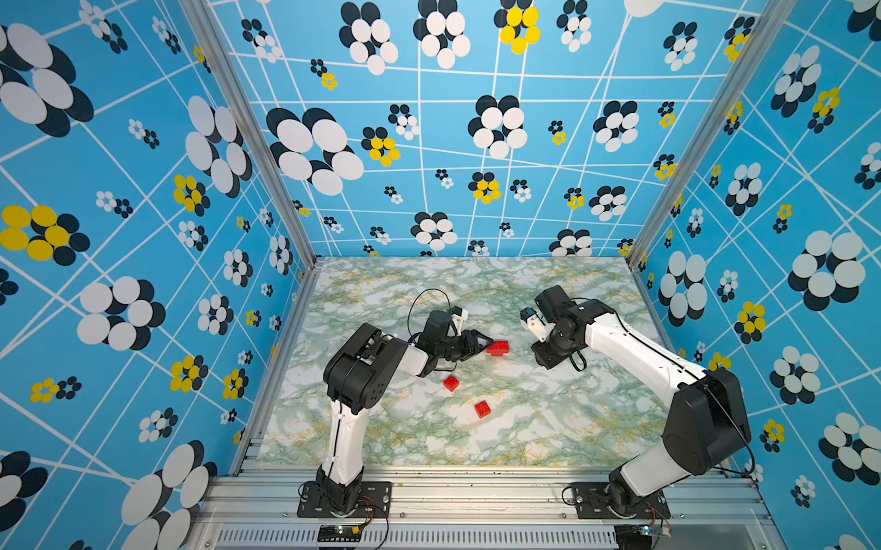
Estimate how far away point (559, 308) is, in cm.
69.3
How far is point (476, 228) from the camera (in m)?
1.178
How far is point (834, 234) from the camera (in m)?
0.609
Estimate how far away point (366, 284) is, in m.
1.160
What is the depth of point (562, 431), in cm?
84.7
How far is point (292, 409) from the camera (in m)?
0.888
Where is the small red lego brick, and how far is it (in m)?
(483, 410), 0.866 m
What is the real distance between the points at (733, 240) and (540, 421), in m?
0.656
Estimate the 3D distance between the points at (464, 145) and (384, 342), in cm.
62.2
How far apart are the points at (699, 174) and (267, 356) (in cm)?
135.9
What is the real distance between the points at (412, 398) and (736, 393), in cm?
68.5
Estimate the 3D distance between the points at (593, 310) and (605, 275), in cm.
63.5
